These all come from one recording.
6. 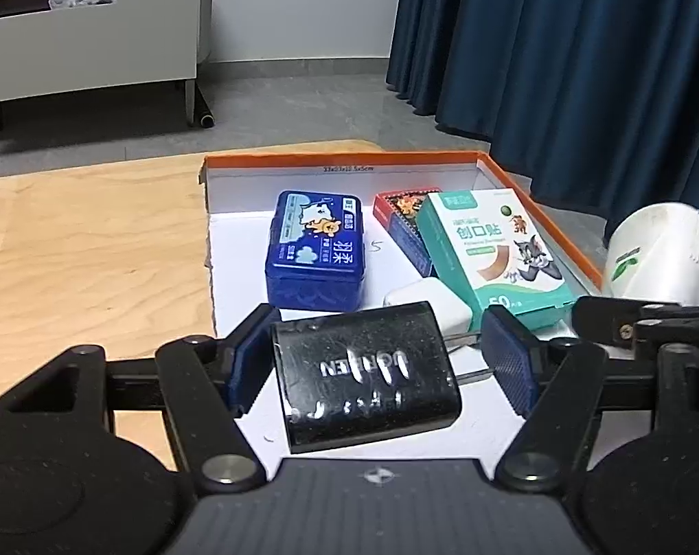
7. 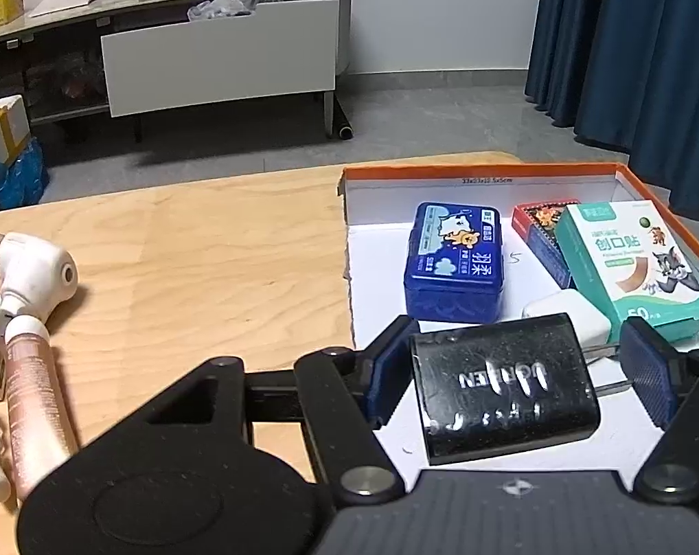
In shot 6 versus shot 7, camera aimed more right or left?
Right
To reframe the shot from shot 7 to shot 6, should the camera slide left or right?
Right
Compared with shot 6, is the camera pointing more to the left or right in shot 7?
Left
